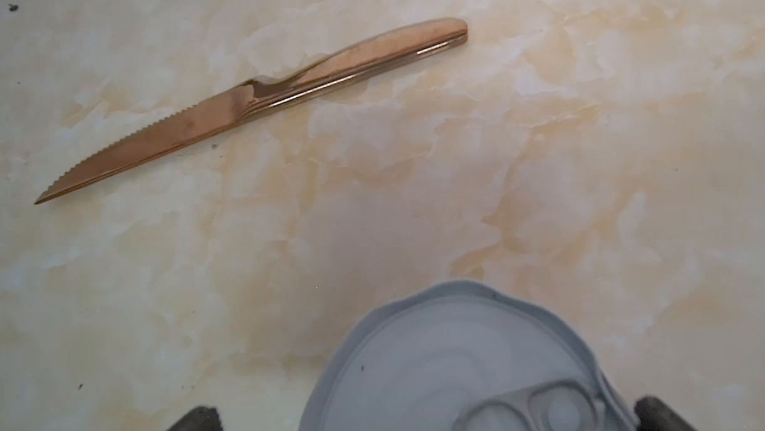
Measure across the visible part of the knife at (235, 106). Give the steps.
True size ≈ 20.2 cm
Edge pixels: (69, 170), (463, 21)
Apparent size = sqrt((463 - 69)^2 + (170 - 21)^2) = 421 px
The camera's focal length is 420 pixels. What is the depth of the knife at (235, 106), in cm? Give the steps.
Depth = focal length * true size / apparent size = 420 * 20.2 / 421 = 20.2 cm
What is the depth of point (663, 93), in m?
0.173
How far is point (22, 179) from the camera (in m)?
0.212
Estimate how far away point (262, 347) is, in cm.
16.5
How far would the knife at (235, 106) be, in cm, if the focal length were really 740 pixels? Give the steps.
Depth = focal length * true size / apparent size = 740 * 20.2 / 421 = 35.5 cm
